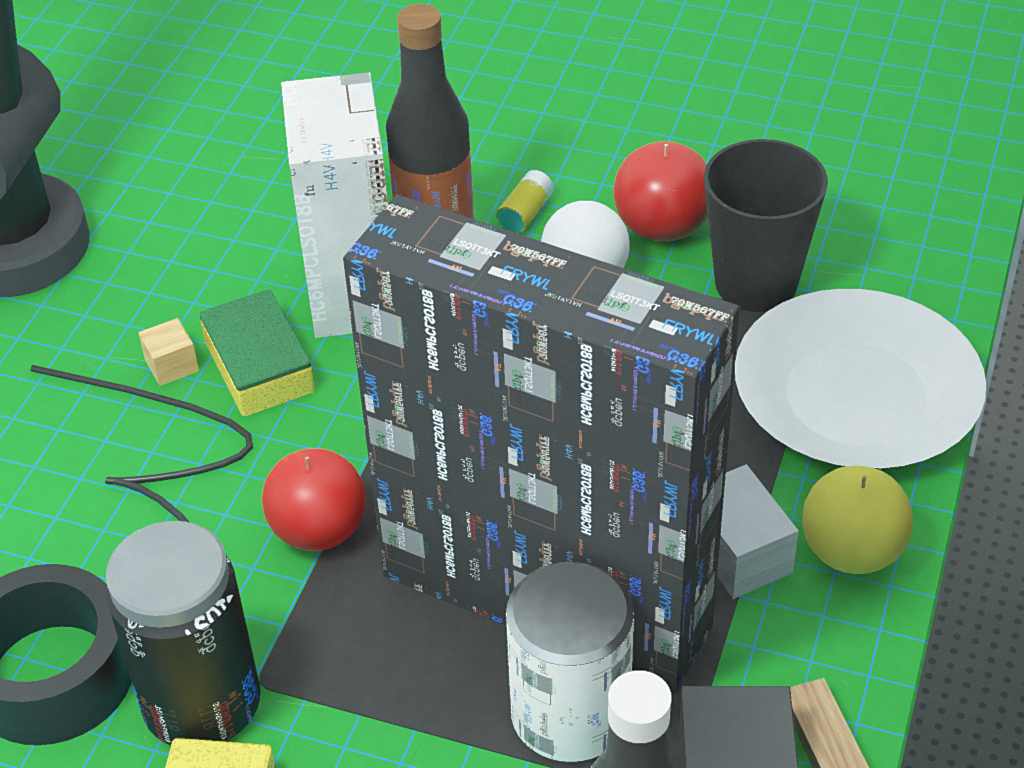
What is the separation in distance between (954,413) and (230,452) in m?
0.51

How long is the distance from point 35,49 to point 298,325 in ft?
1.45

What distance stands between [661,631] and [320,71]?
700 millimetres

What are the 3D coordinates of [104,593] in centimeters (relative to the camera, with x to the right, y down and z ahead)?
(-25.7, 13.2, 117.3)

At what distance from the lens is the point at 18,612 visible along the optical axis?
1193 millimetres

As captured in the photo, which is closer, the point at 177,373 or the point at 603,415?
the point at 603,415

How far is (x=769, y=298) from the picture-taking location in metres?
1.39

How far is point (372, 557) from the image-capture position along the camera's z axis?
4.090 feet

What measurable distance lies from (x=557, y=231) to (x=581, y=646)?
0.42 meters

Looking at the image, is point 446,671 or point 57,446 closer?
point 446,671

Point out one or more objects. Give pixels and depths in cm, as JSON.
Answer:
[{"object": "box", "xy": [333, 183], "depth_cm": 128.8}]

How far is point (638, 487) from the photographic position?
103.9 cm

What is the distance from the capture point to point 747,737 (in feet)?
3.56

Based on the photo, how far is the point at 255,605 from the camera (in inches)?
48.17

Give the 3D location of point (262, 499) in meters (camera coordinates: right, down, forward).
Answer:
(-0.165, 0.077, 1.233)

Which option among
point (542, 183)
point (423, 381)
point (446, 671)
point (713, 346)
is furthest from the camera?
point (542, 183)

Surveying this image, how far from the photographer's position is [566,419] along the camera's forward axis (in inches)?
40.51

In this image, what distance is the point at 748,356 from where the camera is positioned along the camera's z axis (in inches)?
52.65
